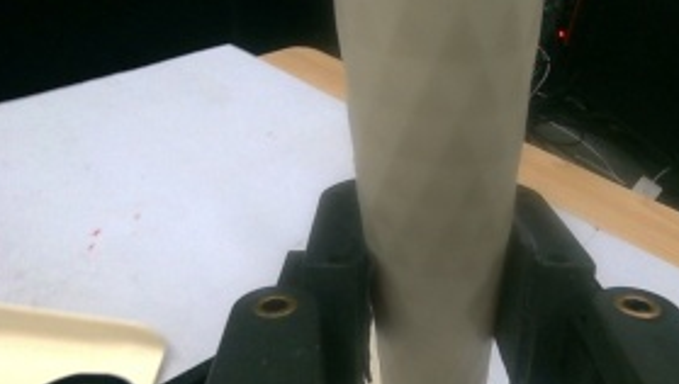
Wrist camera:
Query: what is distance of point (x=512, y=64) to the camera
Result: 2.4 inches
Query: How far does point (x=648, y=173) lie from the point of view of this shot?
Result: 60.8 inches
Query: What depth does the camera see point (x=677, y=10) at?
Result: 54.4 inches
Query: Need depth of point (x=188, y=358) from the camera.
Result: 9.5 inches
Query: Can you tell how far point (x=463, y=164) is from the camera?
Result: 2.7 inches
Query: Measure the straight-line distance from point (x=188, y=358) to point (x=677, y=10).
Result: 63.6 inches
